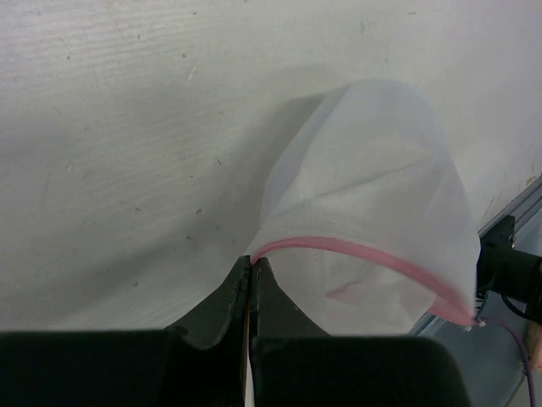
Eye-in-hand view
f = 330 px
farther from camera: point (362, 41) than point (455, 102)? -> no
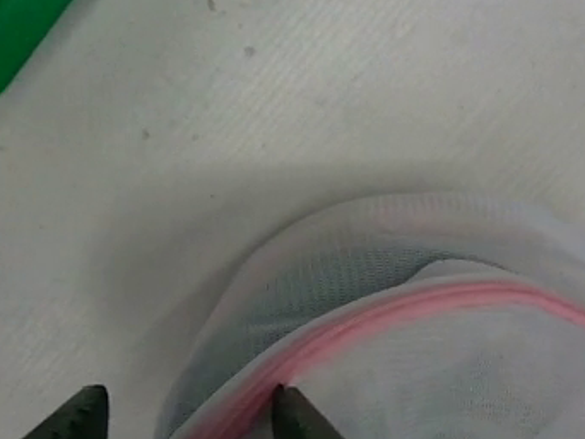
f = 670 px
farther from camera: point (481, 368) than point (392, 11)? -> no
